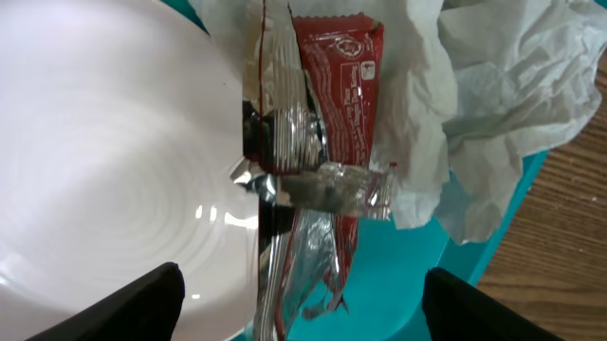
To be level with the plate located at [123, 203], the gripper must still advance 5.6 centimeters.
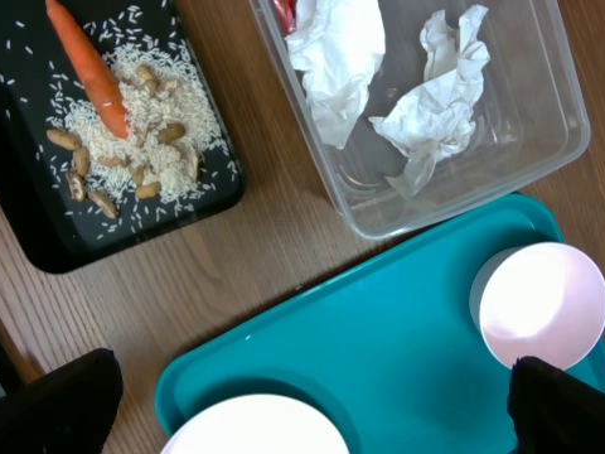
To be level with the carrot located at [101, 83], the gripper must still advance 26.6 centimeters.
